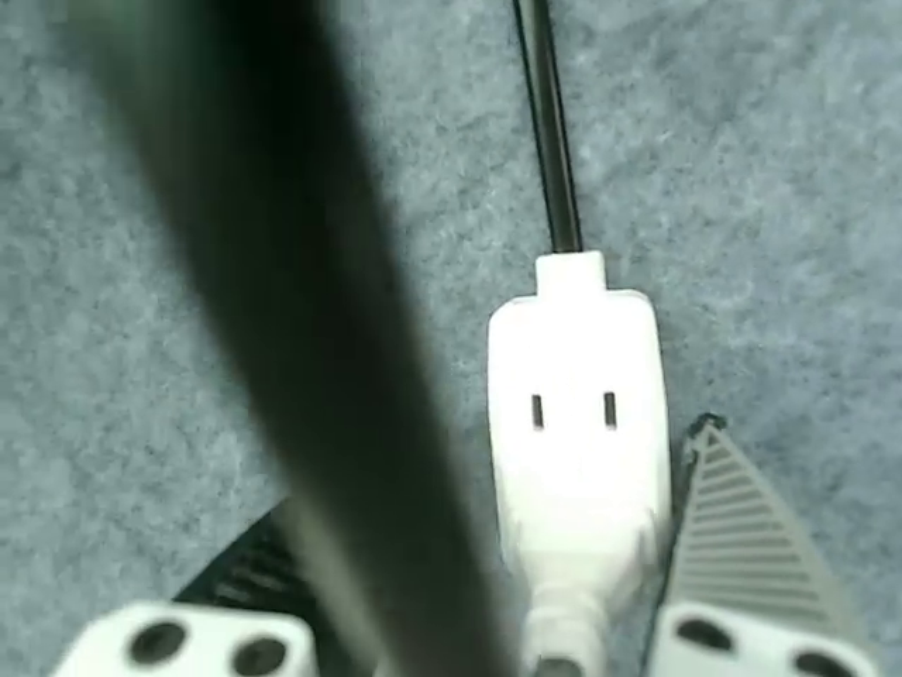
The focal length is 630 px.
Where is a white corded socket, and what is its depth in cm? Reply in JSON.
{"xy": [578, 401], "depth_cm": 10.5}
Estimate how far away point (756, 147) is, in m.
0.108
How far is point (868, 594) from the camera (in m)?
0.137
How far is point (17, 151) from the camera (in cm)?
11.9
